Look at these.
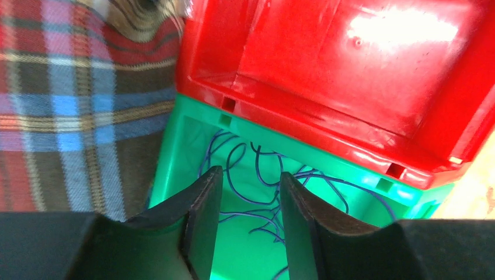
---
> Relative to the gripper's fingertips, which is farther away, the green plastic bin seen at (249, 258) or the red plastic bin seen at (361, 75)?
The red plastic bin
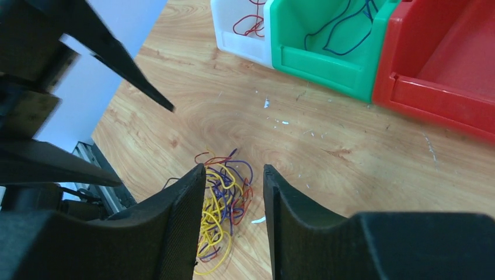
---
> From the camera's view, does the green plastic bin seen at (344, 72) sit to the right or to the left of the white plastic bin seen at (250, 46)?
Right
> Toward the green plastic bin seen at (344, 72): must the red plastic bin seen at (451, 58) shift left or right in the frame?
Left
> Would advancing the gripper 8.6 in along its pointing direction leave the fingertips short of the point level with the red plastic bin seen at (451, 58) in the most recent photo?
No
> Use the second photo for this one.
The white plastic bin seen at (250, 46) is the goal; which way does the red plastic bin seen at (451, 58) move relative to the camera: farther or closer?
Farther
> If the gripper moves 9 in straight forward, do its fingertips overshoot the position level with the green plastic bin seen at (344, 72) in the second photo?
Yes
